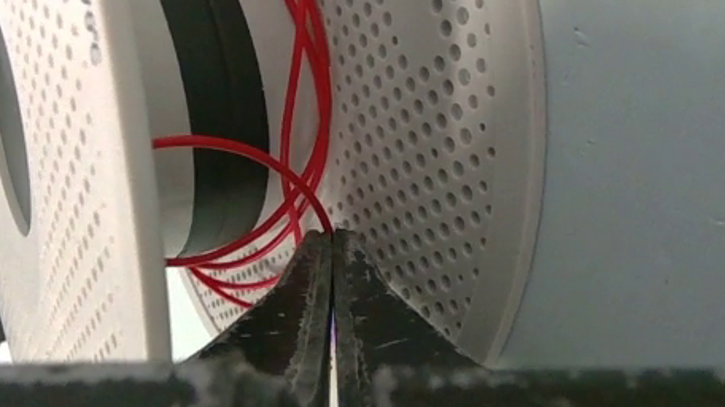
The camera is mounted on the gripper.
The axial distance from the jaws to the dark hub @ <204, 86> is 0.025 metres.
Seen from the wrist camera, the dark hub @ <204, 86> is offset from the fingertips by 0.028 metres to the left.
